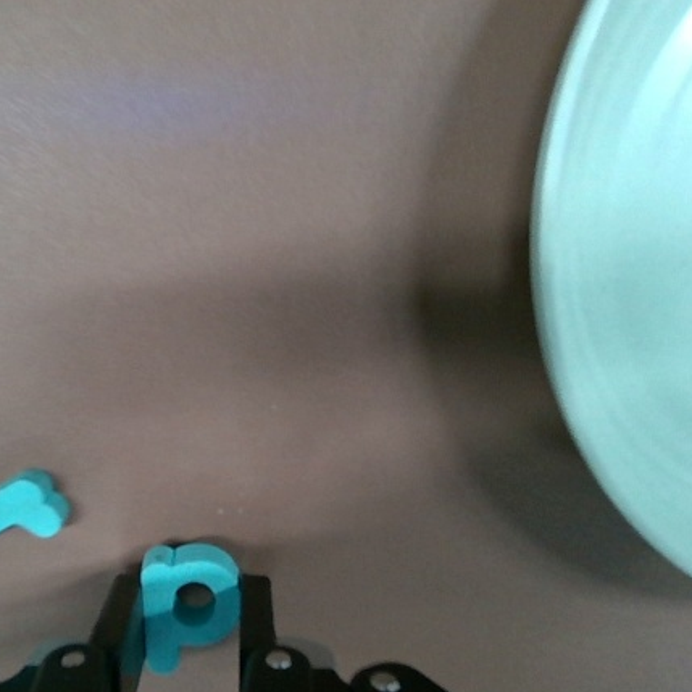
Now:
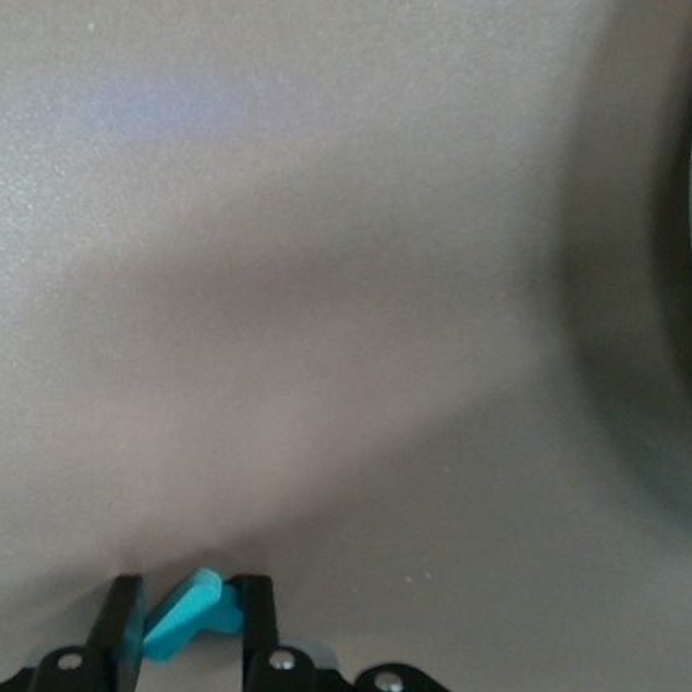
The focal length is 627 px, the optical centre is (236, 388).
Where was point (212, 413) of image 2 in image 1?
[47, 302]
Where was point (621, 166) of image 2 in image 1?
[491, 138]
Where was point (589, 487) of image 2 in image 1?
[411, 453]
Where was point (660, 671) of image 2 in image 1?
[450, 648]
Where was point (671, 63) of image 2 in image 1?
[553, 46]
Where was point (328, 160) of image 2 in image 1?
[205, 66]
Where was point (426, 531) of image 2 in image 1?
[245, 466]
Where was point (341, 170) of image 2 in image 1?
[216, 79]
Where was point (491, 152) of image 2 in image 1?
[367, 94]
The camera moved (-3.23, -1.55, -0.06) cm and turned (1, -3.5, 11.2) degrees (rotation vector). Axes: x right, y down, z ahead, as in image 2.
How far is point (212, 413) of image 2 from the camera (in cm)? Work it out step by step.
Same point in image 1: (47, 302)
Lens distortion: small
With the camera's turn undone = (47, 302) rotated by (-1, 3.5, -11.2) degrees = (76, 348)
Disparity in x = 76 - 212 = -136 px
Pixels from centre = 76 - 236 = -160 px
Depth = (focal length · move right - pixels from centre · move ahead) / disparity = (627 · (-3.23) - (-160) · (-0.06)) / (-136) = (-2025.21 - 9.6) / (-136) = -2034.81 / (-136) = 15.0 cm
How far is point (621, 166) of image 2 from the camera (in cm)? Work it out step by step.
Same point in image 1: (491, 138)
Lens distortion: small
With the camera's turn undone = (491, 138) rotated by (-1, 3.5, -11.2) degrees = (480, 95)
Disparity in x = 480 - 621 = -141 px
Pixels from centre = 480 - 236 = 244 px
Depth = (focal length · move right - pixels from centre · move ahead) / disparity = (627 · (-3.23) - 244 · (-0.06)) / (-141) = (-2025.21 - (-14.64)) / (-141) = -2010.57 / (-141) = 14.3 cm
